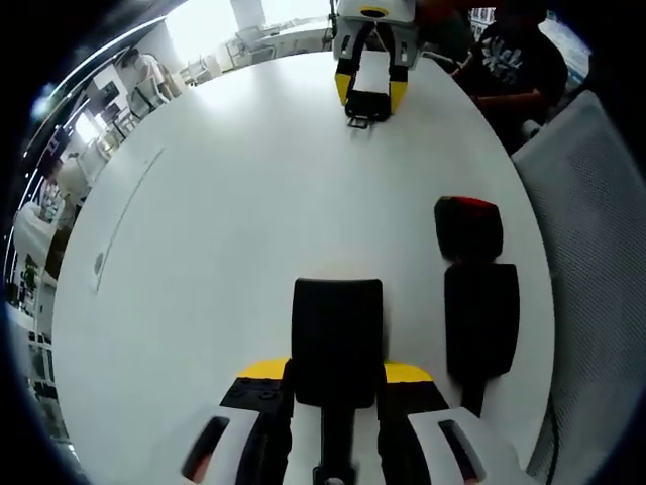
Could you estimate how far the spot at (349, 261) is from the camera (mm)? 158 mm from the camera.
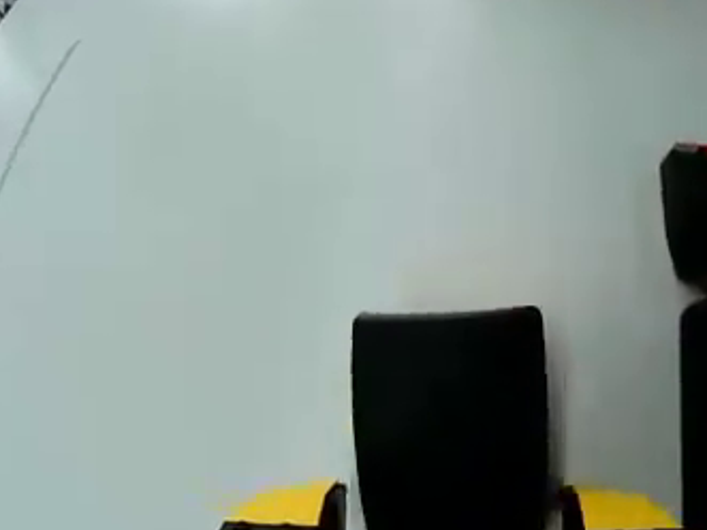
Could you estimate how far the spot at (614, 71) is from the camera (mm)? 160 mm from the camera.
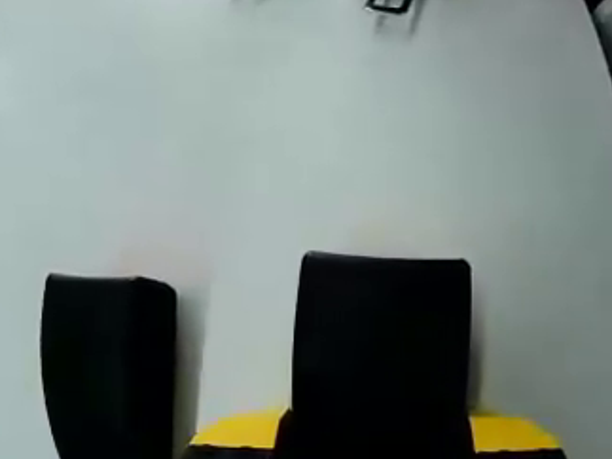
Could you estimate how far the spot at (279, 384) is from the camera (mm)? 134 mm from the camera.
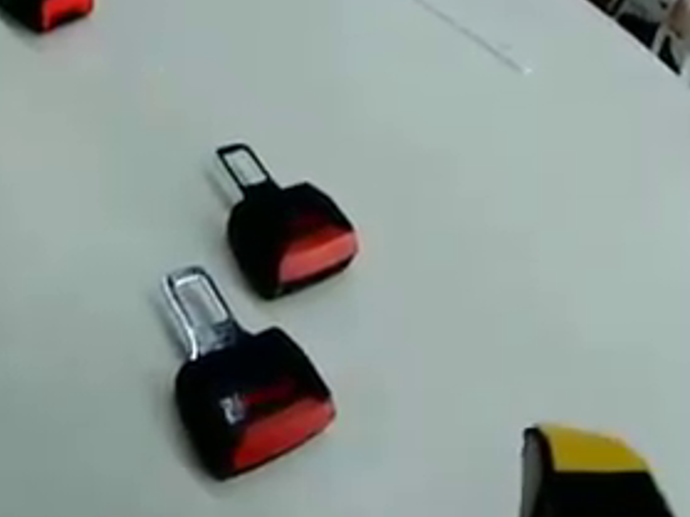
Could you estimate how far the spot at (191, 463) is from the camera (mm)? 185 mm from the camera.
